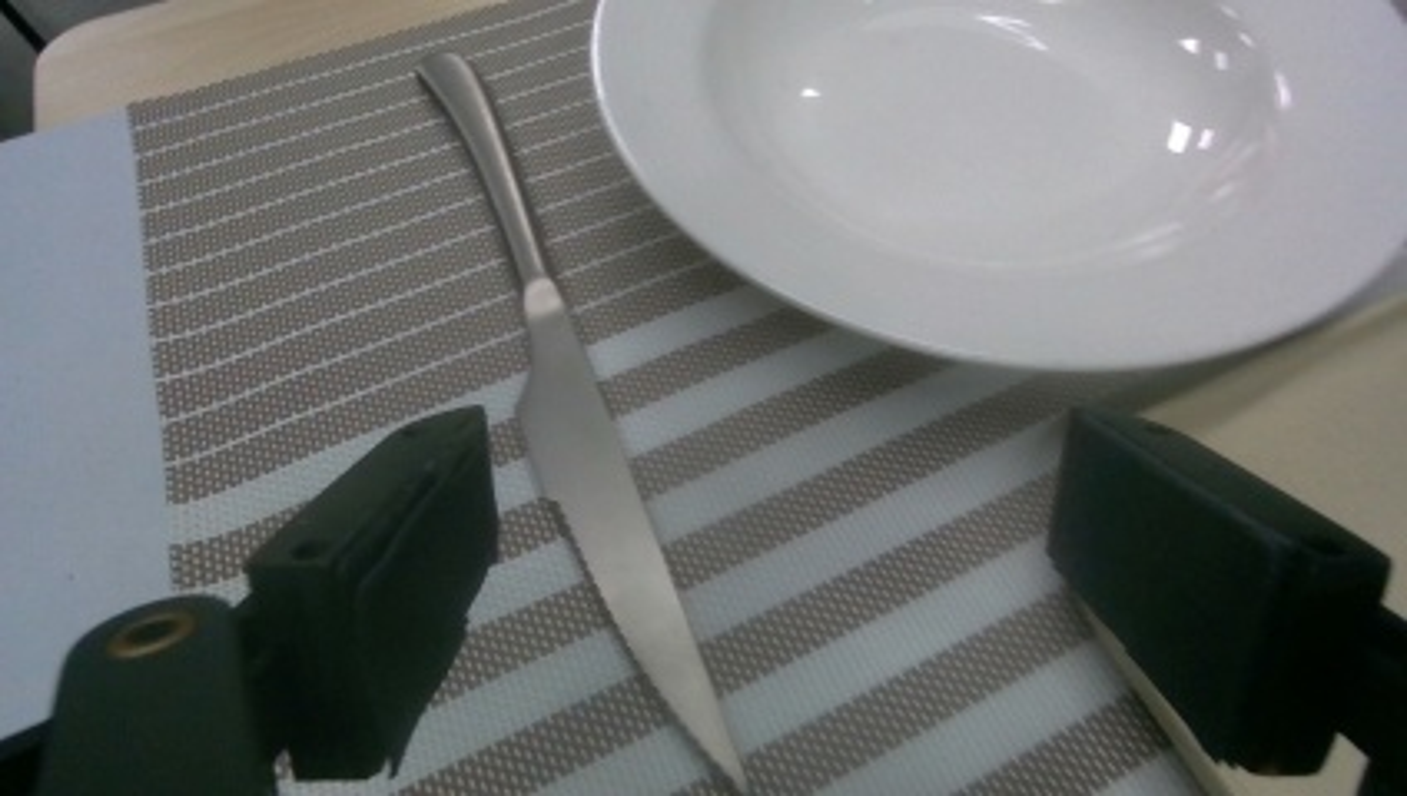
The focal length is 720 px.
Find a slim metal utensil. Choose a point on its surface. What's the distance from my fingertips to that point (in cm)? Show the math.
Where the fingertips would meet: at (765, 446), depth ≈ 11.4 cm
Slim metal utensil: at (579, 459), depth ≈ 16.8 cm
Ahead = object depth − fingertip depth = 16.8 − 11.4 = 5.4 cm
Right of the fingertips ≈ -3.9 cm
Down from the fingertips ≈ 0.7 cm
Total distance = √(ahead² + right² + down²) = √(5.4² + (-3.9)² + 0.7²) = 6.7 cm
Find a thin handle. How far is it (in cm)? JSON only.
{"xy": [446, 74], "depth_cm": 23.4}
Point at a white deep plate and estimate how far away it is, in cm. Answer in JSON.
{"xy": [1043, 184], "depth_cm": 20.0}
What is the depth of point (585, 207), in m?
0.21
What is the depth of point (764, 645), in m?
0.15
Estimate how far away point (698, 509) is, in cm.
16.3
